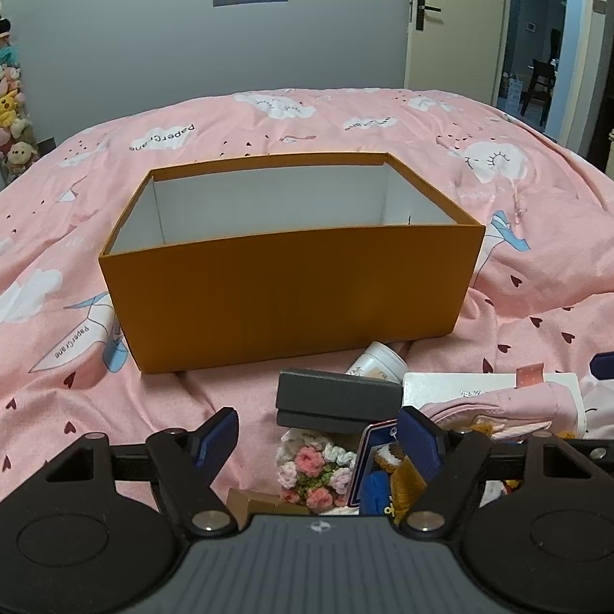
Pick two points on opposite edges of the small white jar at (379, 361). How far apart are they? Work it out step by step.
Physical size ≈ 4.1 cm
Opposite edges: (359, 357), (407, 367)
Size in pixels = √((407 - 359)² + (367 - 357)²) = 49 px
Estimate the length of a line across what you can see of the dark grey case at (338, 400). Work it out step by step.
Physical size ≈ 3.6 cm
Opposite edges: (335, 433), (342, 373)
Size in pixels = √((342 - 335)² + (433 - 373)²) = 60 px
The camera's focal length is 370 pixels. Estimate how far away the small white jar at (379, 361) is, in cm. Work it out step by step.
Depth = focal length × physical size / size in pixels = 370 × 4.1 / 49 = 31.0 cm
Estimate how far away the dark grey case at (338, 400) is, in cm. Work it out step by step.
Depth = focal length × physical size / size in pixels = 370 × 3.6 / 60 = 22.2 cm
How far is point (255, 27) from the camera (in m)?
1.515
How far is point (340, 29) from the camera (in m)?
1.620
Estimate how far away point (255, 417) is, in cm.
27.1
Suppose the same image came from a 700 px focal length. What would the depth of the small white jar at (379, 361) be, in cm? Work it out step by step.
Depth = focal length × physical size / size in pixels = 700 × 4.1 / 49 = 58.6 cm
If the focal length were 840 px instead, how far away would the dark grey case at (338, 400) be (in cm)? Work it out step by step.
Depth = focal length × physical size / size in pixels = 840 × 3.6 / 60 = 50.4 cm
